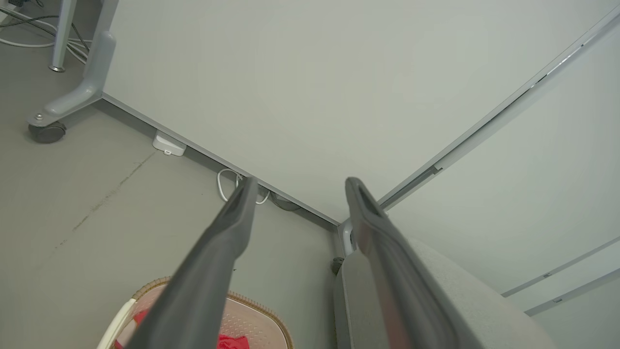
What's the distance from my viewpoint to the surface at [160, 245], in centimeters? Roughly 55.2 centimeters from the viewpoint.
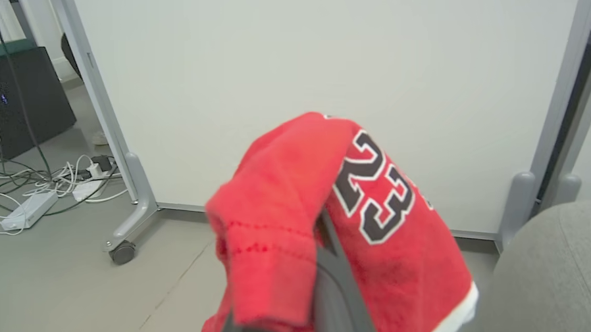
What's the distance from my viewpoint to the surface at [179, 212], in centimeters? Roughly 104.9 centimeters from the viewpoint.
